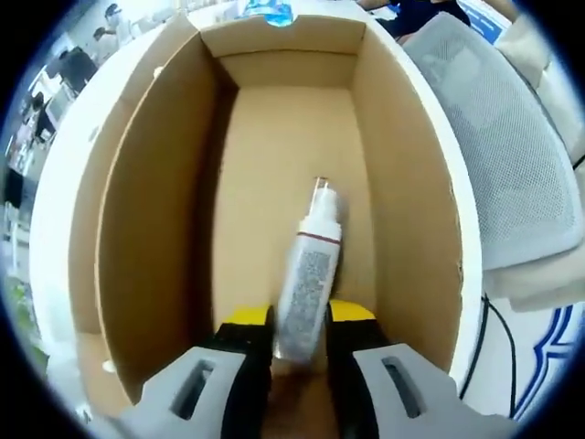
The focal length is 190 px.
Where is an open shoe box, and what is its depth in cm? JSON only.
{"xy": [146, 229], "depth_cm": 8.5}
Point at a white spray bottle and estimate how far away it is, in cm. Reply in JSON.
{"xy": [307, 279], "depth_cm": 11.1}
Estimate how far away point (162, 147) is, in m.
0.096
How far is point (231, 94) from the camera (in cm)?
17.5
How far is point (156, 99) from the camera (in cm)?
7.9
